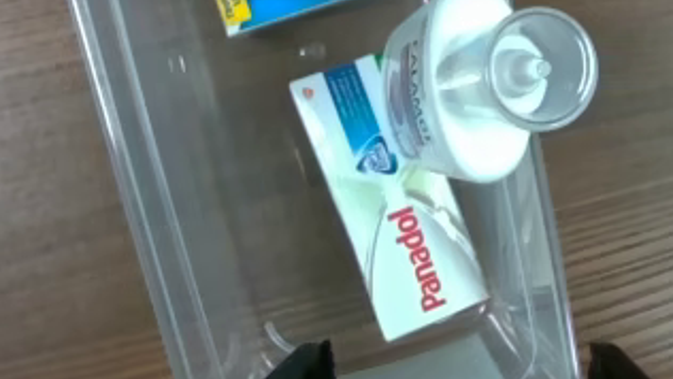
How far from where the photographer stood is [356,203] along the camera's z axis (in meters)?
0.30

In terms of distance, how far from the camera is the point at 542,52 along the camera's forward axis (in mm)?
163

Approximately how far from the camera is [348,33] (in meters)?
0.32

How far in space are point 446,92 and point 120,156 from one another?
102mm

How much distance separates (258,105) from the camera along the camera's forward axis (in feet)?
1.06

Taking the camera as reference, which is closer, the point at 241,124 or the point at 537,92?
the point at 537,92

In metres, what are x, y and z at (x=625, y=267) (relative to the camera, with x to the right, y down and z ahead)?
(0.147, 0.041, 0.338)

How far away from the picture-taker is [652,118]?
0.33 metres

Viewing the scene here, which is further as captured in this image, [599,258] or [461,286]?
[599,258]

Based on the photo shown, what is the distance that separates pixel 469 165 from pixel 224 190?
0.512ft

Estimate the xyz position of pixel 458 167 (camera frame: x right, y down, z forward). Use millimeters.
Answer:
(37, -7, 205)

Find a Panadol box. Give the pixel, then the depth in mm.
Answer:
[403,228], 298 mm

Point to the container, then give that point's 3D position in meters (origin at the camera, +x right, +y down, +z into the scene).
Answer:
(105, 111), at (-0.068, -0.024, 0.222)

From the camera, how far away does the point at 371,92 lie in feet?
0.96

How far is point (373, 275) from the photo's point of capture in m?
0.30

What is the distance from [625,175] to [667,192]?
1.00 inches

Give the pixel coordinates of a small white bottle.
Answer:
[486, 77]

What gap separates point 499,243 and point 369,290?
65 mm

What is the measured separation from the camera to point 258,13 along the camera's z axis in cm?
28.1

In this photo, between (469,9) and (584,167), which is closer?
(469,9)
